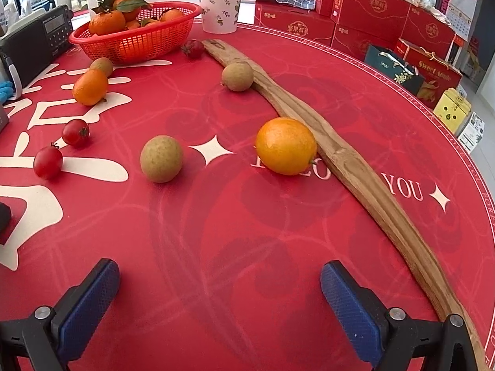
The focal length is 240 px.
Pushing the long wooden back-scratcher away from the paper cup: left or right, camera view? right
Taking x to grow rightward, would the offset dx = x_object - x_centre for the long wooden back-scratcher be positive or negative? positive
To make the long wooden back-scratcher as far from the camera as the paper cup, which way would the long wooden back-scratcher need to move, toward the camera or away from the camera? away from the camera
Would a depth camera at this viewpoint give the paper cup a greater depth reading than the orange at <285, 146>? yes
